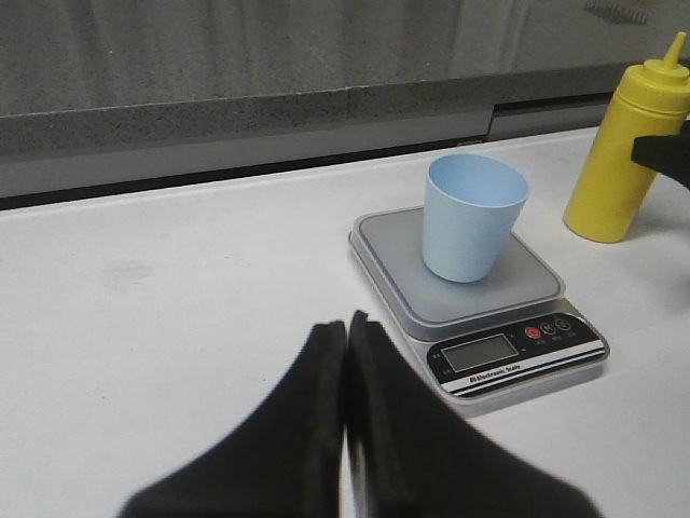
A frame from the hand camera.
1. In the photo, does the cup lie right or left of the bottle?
left
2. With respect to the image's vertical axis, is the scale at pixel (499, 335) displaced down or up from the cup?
down
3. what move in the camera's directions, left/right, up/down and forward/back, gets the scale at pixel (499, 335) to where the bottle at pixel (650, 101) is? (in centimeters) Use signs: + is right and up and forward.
(13.5, 18.5, 3.9)
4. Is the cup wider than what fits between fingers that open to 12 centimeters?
No.
